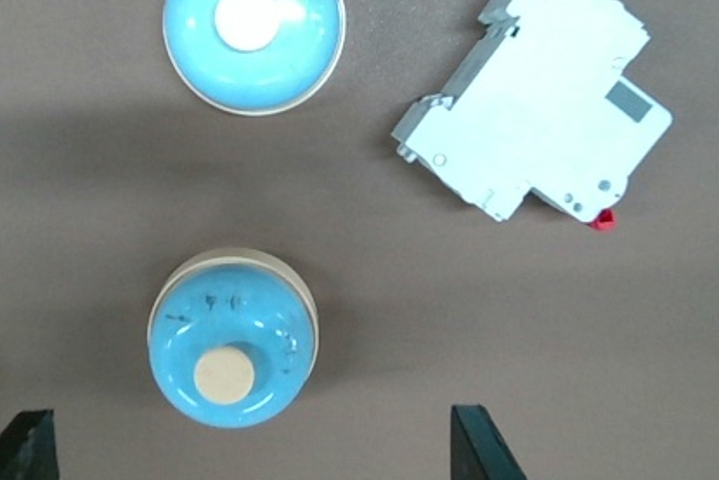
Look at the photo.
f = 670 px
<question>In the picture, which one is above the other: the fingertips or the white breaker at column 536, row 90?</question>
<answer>The white breaker at column 536, row 90</answer>
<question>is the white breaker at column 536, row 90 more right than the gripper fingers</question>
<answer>Yes</answer>
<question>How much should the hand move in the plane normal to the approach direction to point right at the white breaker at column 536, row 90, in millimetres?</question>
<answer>87mm right, 81mm up</answer>
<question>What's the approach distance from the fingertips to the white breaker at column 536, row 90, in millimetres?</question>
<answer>56mm</answer>
